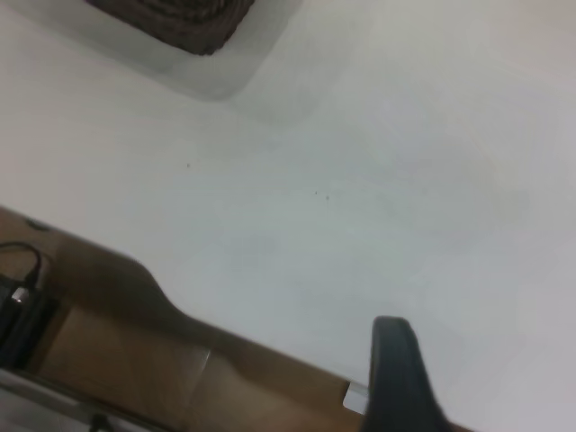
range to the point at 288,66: 19.0 inches
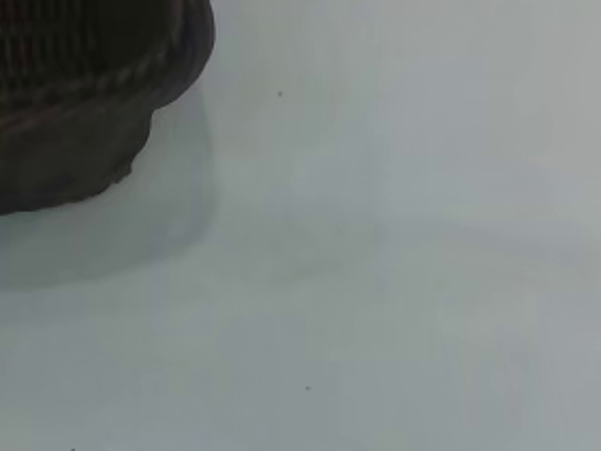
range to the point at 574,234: 20.9 inches
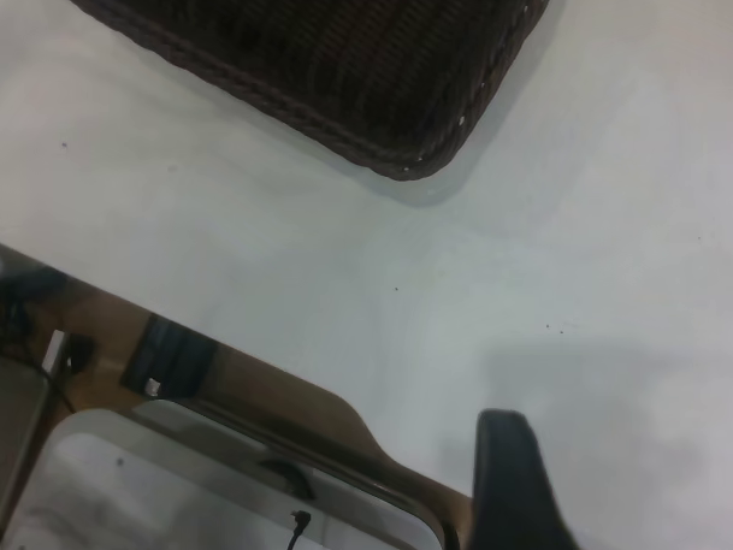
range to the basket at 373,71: 20.1 inches
